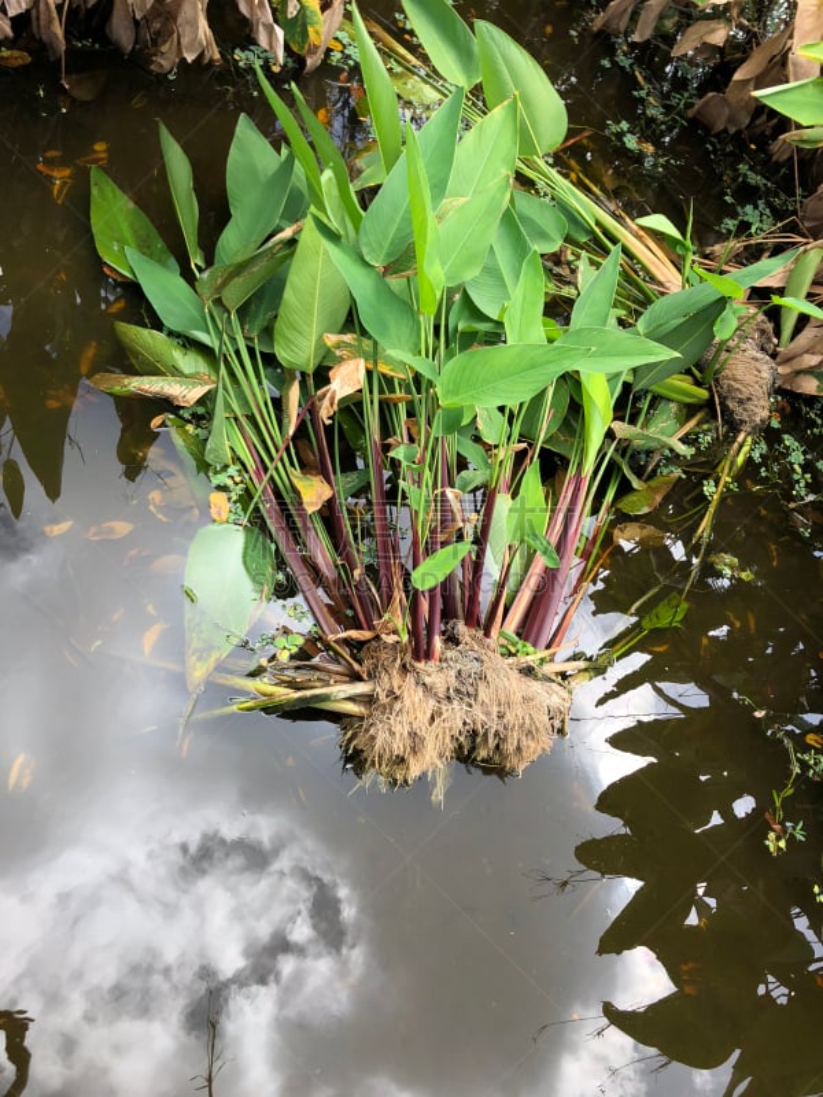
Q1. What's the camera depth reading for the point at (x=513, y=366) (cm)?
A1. 166 centimetres

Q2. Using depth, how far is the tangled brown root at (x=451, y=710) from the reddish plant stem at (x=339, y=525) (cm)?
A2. 35 centimetres

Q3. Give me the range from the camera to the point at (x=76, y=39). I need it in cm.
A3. 247 centimetres

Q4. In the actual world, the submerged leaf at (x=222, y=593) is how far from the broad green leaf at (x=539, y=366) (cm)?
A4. 62 centimetres

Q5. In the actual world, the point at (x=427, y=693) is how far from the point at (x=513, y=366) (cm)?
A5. 52 centimetres

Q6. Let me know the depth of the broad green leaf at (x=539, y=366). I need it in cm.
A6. 165 centimetres

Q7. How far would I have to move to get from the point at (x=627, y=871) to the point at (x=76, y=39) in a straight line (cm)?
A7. 188 centimetres

